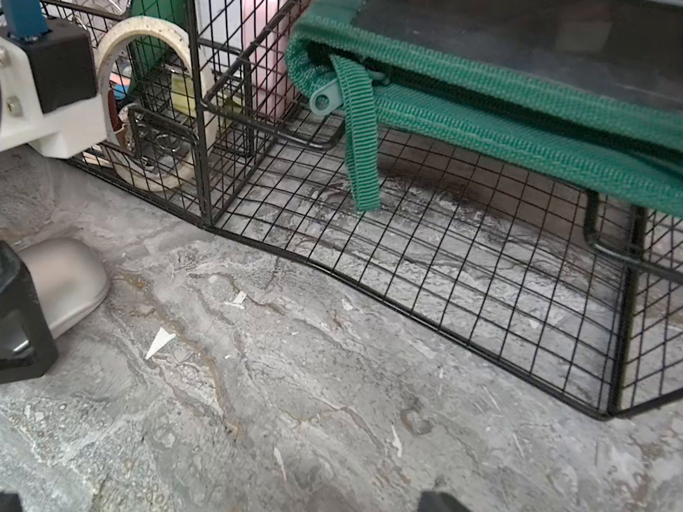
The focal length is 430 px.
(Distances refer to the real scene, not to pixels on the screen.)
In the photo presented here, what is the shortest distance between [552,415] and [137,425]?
7.79 inches

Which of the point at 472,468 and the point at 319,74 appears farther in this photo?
the point at 472,468

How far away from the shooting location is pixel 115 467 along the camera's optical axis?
180mm

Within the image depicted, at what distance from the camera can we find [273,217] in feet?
0.90

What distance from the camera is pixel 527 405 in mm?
235

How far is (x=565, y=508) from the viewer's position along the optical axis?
0.21m

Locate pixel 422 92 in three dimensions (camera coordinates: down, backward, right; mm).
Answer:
(-58, -179, 28)

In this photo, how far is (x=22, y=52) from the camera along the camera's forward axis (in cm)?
13.6

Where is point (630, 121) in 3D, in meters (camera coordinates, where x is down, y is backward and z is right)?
(-0.038, -0.160, 0.083)

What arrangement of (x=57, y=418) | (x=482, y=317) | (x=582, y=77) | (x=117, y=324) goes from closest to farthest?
(x=582, y=77), (x=57, y=418), (x=117, y=324), (x=482, y=317)

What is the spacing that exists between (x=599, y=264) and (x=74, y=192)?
326mm

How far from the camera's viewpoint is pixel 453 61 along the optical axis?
16.4 centimetres

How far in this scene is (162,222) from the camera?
26.2 cm

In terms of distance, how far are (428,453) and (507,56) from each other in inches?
6.10

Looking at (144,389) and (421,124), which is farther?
(144,389)

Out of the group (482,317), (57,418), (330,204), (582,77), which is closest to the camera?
(582,77)

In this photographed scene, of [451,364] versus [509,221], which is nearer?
[451,364]

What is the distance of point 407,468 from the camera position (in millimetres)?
207

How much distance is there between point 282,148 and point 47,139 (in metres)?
0.17

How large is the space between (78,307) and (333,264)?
0.479 ft

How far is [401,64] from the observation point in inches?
6.67

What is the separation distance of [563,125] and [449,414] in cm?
12.5

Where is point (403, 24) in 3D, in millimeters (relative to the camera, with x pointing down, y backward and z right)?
(-78, -171, 20)
